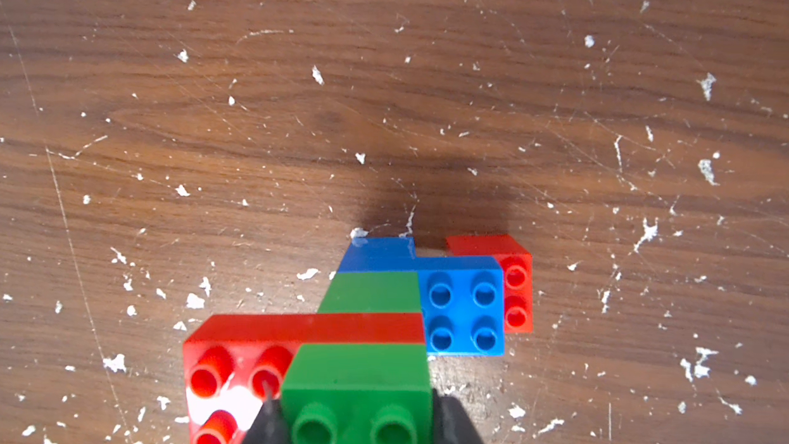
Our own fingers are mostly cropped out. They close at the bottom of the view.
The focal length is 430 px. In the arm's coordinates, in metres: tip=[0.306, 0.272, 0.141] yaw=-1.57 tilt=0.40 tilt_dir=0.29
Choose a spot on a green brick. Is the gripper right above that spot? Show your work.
Green brick: at (372, 291)
Going straight down, the gripper lands at: (350, 428)
Error right in the picture ≈ 0.002 m
Error up in the picture ≈ 0.016 m
Picture right, in the arm's axes = (cos(yaw), sin(yaw)) = (cos(-1.57), sin(-1.57)) = (0.001, -1.000)
Picture up, in the arm's axes = (-sin(yaw), cos(yaw)) = (1.000, 0.001)
Move = error right × picture right + error up × picture up = 0.002 × (0.001, -1.000) + 0.016 × (1.000, 0.001) = (0.016, -0.002) m
Target = tip + move = (0.306, 0.272) + (0.016, -0.002) = (0.322, 0.270) m
Distance to move = √(0.016² + (-0.002)²) = 0.016 m
Lined up (within 0.02 m)? 0.016 < 0.02, so yes
